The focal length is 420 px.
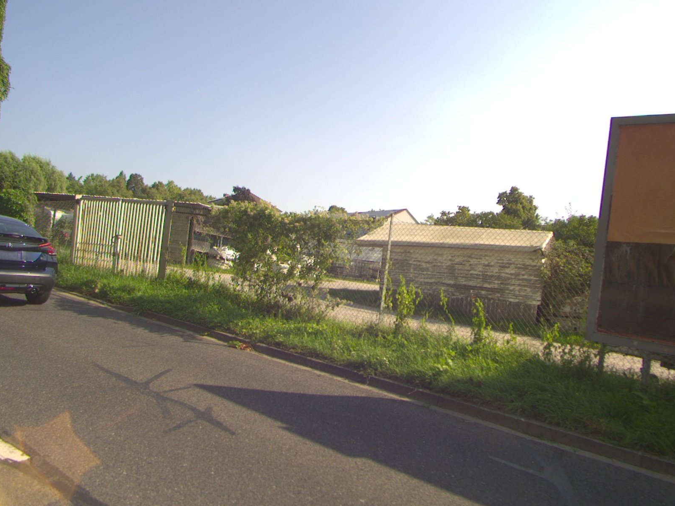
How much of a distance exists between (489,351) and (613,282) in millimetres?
1792

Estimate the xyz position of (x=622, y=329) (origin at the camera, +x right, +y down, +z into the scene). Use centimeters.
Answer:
(350, 90, 488)

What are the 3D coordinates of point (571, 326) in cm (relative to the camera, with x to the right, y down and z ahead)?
(651, 196, 1114)

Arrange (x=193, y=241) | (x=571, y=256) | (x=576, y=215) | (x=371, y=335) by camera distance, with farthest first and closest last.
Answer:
(x=193, y=241) → (x=576, y=215) → (x=571, y=256) → (x=371, y=335)

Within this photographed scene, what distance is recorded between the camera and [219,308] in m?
7.94

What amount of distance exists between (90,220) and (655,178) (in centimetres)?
1304

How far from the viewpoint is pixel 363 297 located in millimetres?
14267

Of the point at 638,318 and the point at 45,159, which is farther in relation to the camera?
the point at 45,159

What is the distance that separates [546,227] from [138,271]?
47.8 ft

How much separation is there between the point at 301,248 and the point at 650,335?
5.52 meters

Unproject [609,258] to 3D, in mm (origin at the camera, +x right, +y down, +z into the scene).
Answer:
(3420, 67, 5028)

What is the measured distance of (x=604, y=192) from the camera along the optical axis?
5062mm

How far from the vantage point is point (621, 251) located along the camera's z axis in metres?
4.97

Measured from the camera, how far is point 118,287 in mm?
9441

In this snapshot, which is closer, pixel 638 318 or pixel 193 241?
pixel 638 318

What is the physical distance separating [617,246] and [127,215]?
10890mm

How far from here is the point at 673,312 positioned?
4603mm

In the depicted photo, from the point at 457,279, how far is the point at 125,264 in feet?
30.5

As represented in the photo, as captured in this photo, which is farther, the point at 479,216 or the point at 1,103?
the point at 479,216

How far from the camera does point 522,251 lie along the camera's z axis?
11.6 metres

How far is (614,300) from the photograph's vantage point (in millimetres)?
4952

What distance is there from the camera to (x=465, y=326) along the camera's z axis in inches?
443

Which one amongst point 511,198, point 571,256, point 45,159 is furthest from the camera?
point 511,198
